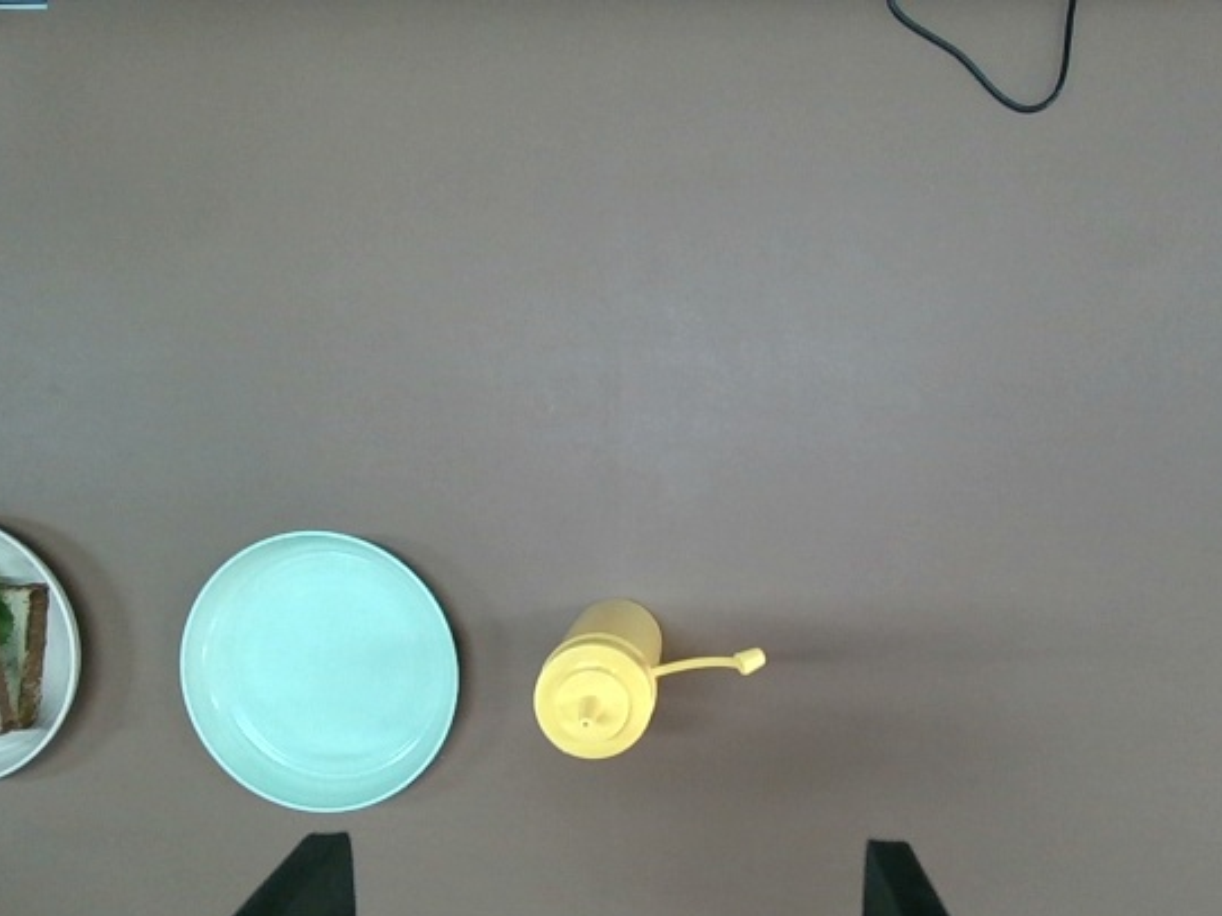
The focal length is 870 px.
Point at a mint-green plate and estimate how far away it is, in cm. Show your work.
Pixel: (316, 662)
Edges: (319, 532), (319, 811)
Apparent size = 811 - 532 = 279 px
Actual size: about 19.8 cm
Depth = focal length * actual size / apparent size = 870 * 19.8 / 279 = 61.7 cm
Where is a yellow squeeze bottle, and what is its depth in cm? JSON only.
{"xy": [595, 692], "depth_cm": 43.8}
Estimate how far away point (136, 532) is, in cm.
62.7
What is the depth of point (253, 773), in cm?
61.7
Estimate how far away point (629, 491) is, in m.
0.603
